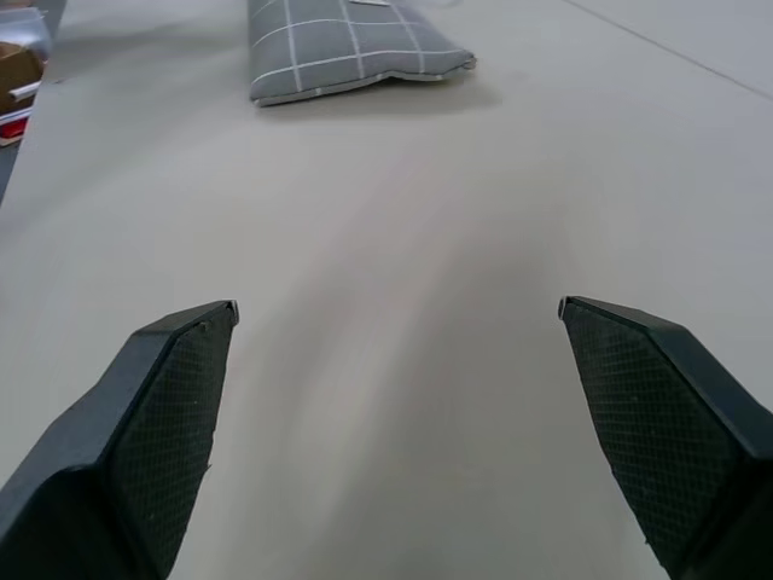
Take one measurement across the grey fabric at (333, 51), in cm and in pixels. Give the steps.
Physical span ~ 12.0 cm
Edge pixels: (251, 53), (462, 49)
Apparent span = sqrt((462 - 251)**2 + (53 - 49)**2) = 211 px
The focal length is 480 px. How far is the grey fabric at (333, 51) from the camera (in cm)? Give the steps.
Distance = focal length * physical span / apparent span = 480 * 12.0 / 211 = 27.3 cm
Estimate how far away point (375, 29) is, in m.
0.268
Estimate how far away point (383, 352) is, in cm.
15.2
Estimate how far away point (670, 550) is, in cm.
6.6
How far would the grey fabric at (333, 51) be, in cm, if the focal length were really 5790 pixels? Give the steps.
Distance = focal length * physical span / apparent span = 5790 * 12.0 / 211 = 329.3 cm
